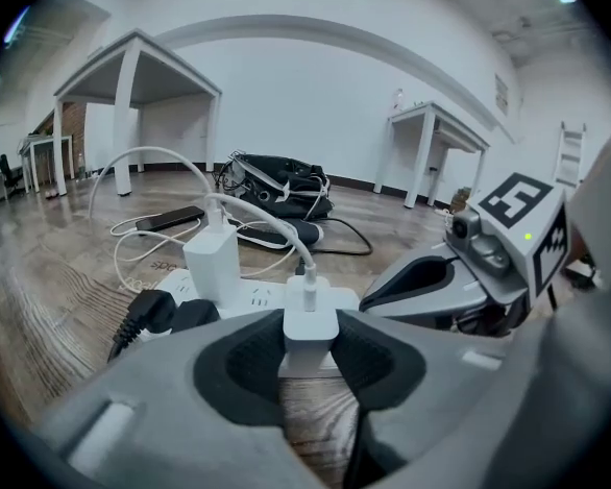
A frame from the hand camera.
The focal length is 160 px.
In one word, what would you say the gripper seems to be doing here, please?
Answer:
Unplugging
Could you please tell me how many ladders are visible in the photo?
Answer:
Just one
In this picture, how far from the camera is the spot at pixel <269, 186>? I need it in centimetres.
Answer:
About 39.3cm.
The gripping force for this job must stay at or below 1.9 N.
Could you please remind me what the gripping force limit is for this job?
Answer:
The gripping force limit is 1.9 N.
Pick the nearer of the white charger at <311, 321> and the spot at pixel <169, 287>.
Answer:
The white charger at <311, 321>.
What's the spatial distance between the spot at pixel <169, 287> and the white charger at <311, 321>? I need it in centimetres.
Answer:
About 15.7cm.
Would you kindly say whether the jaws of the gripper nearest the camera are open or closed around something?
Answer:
Closed around something
